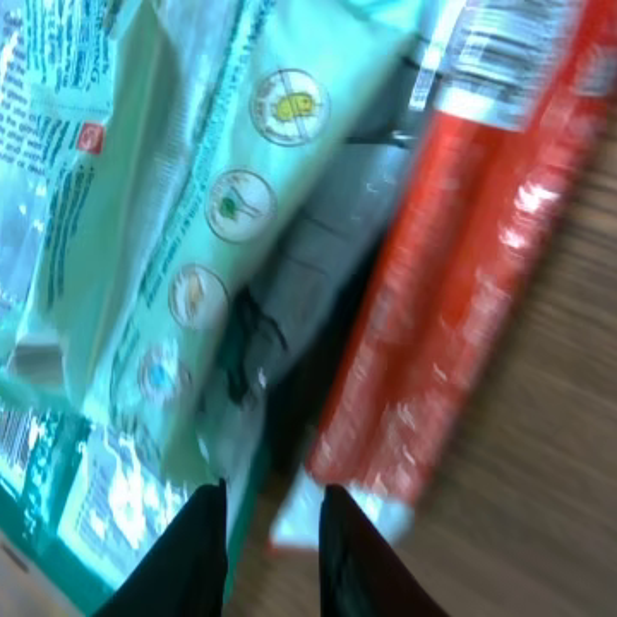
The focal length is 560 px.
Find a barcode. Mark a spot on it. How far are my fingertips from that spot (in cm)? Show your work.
Where the fingertips would meet: at (270, 511), depth ≈ 9.5 cm
Barcode: at (511, 31), depth ≈ 8.6 cm
Forward = object depth − fingertip depth = 8.6 − 9.5 = -0.9 cm
Right of the fingertips ≈ 3.8 cm
Down from the fingertips ≈ -7.8 cm
Distance = √(forward² + right² + down²) = √((-0.9)² + 3.8² + (-7.8)²) = 8.7 cm
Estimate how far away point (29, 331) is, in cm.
12.1
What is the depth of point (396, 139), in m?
0.10
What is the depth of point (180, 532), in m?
0.07
